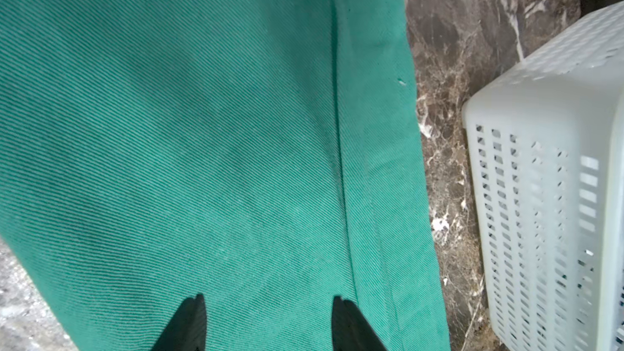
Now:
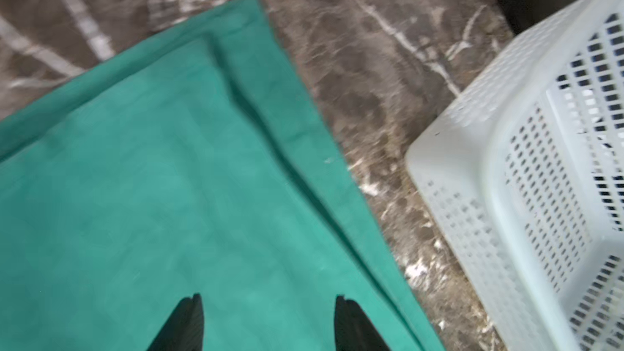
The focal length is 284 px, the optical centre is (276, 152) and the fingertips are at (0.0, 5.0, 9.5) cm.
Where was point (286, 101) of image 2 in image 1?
out of view
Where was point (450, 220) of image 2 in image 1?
[485, 180]
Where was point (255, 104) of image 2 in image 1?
out of view
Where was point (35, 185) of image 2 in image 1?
out of view
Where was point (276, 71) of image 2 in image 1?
out of view
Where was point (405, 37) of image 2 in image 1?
out of view
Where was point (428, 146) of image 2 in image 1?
[503, 95]
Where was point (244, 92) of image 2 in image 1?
out of view
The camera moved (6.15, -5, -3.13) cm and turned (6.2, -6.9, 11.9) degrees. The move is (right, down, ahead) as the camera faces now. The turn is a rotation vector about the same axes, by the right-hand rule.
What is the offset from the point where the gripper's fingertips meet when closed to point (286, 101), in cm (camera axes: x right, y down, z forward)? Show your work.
Match in image 1: out of view, so can't triangulate
Depth by eye: about 21.3 cm
Right of the camera: about 0.8 cm
Down from the camera: about -3.6 cm
From the fingertips = (right, down, depth) - fingertips = (0.8, -3.6, 21.3) - (0.0, 5.0, 9.5) = (0.8, -8.6, 11.8) cm
Between the fingers? no
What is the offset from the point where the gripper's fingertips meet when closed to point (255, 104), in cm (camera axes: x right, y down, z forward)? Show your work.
Match in image 1: out of view, so can't triangulate
Depth by eye: about 20.5 cm
Right of the camera: about -1.5 cm
Down from the camera: about -3.2 cm
From the fingertips = (right, down, depth) - fingertips = (-1.5, -3.2, 20.5) - (0.0, 5.0, 9.5) = (-1.5, -8.2, 11.0) cm
Between the fingers? no
